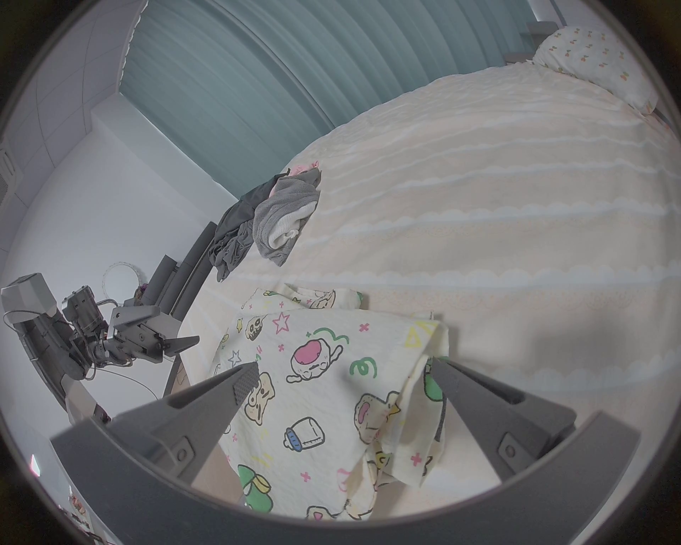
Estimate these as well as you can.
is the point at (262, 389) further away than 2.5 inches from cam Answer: yes
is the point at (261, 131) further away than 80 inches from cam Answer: no
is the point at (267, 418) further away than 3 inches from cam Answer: yes
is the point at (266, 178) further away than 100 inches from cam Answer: no
